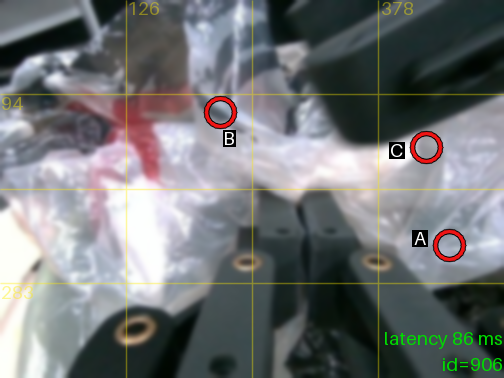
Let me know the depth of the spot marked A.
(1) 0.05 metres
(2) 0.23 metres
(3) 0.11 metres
3

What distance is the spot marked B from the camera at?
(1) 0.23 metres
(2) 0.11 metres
2

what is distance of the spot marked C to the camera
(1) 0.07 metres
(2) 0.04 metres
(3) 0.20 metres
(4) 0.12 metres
4

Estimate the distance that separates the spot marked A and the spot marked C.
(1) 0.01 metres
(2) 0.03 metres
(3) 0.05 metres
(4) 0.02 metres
2

